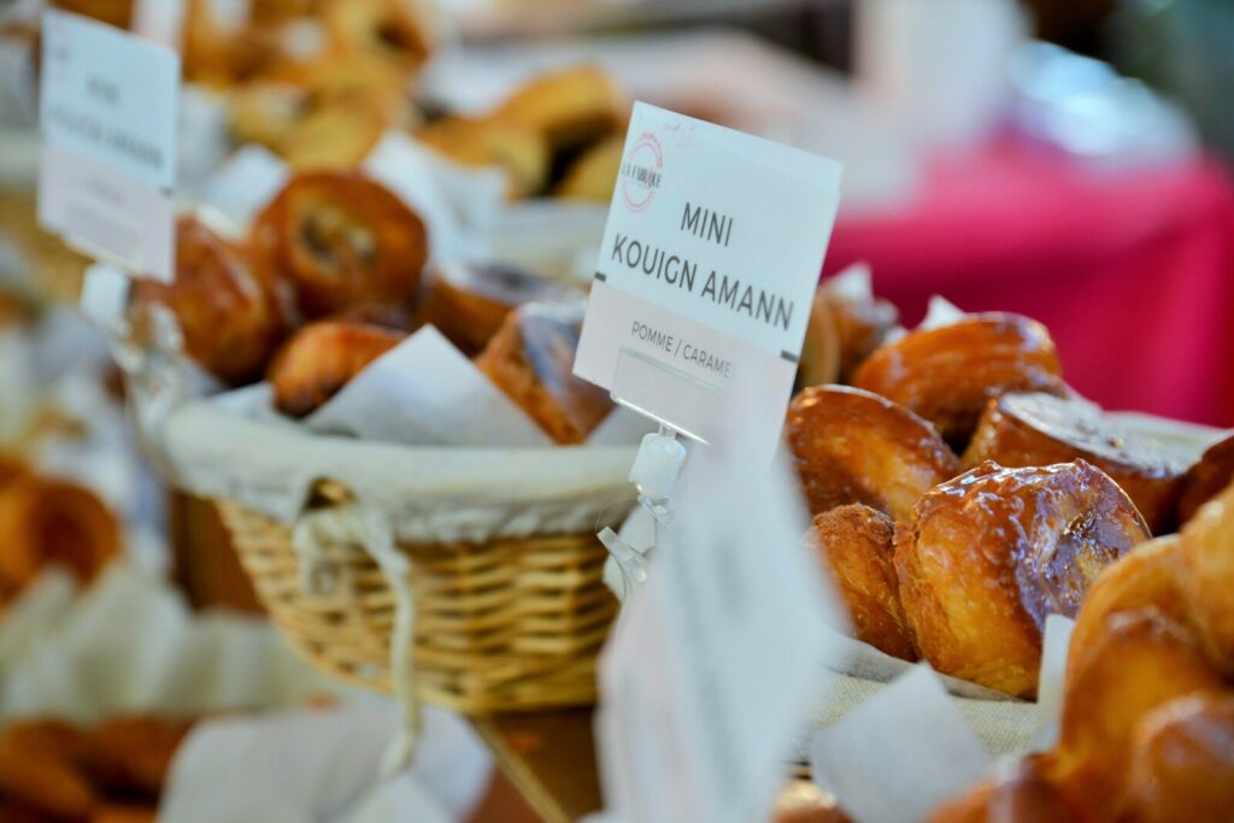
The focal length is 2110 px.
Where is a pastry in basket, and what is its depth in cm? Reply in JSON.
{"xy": [1008, 564], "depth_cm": 65.5}
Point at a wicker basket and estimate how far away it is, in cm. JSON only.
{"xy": [458, 613], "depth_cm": 86.0}
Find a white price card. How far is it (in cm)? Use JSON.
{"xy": [705, 270], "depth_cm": 66.1}
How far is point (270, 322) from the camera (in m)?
0.966
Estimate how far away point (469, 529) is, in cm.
81.4
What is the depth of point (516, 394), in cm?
86.2
